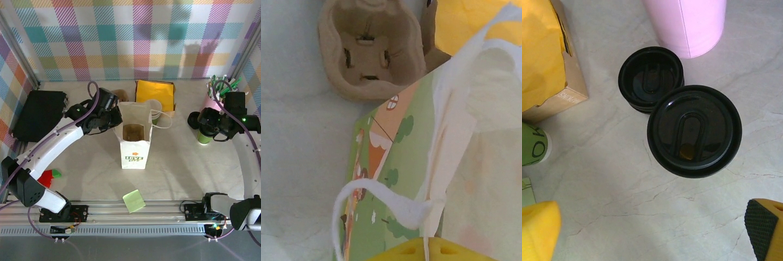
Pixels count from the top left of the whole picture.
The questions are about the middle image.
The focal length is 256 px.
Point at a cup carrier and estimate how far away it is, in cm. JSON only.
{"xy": [368, 46], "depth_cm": 29.2}
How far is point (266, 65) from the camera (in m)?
0.26
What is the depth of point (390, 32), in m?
0.29
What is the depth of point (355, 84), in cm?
28.4
